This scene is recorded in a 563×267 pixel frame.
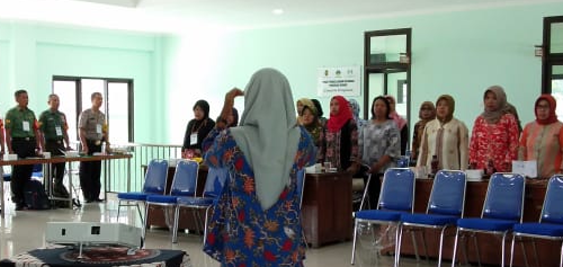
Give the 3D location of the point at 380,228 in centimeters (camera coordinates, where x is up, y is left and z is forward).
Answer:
(-95, -98, 816)

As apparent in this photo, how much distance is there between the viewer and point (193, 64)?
15.5m

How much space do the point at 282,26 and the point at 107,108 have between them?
12.6 feet

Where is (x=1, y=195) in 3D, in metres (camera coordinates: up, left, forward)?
(-0.77, 3.48, 9.96)

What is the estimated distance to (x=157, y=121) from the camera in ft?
52.9

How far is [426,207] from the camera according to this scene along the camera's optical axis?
746 cm

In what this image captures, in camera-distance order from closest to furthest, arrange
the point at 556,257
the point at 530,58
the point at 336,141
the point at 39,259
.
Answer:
1. the point at 39,259
2. the point at 556,257
3. the point at 336,141
4. the point at 530,58

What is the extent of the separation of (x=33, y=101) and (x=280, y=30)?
14.5 ft

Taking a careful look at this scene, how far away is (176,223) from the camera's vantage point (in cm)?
814

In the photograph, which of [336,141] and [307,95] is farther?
[307,95]

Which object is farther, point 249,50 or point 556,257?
point 249,50

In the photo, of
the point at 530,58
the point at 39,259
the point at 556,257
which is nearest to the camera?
the point at 39,259

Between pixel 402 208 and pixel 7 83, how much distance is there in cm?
878

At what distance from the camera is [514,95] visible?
1150cm

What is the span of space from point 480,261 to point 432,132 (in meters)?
1.62

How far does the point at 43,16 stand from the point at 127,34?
9.34ft

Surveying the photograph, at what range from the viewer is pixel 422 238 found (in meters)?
7.39

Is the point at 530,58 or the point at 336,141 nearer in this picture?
the point at 336,141

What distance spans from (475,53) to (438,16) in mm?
815

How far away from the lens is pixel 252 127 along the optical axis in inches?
117

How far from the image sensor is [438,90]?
1219cm

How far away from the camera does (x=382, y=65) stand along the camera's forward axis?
42.0 ft

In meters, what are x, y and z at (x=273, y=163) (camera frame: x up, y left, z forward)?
(-0.11, 0.03, 2.92)
